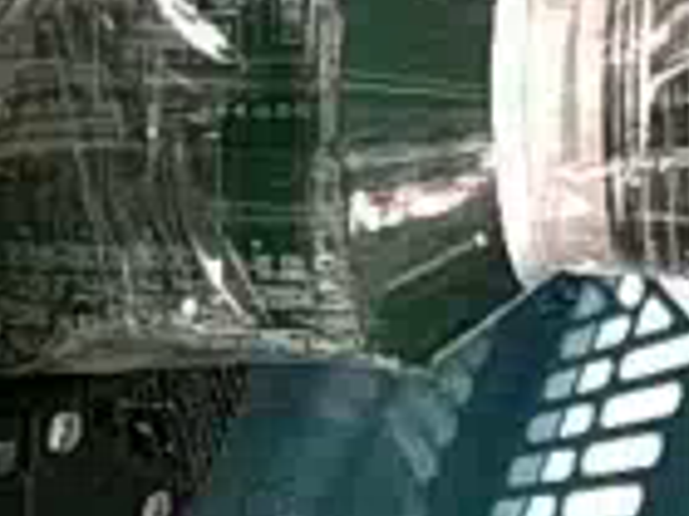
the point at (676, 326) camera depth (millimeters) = 277
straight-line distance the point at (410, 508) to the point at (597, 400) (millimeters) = 74
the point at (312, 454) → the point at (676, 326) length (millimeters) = 115
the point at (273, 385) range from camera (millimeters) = 324
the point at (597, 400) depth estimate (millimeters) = 299
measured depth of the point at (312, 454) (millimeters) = 331
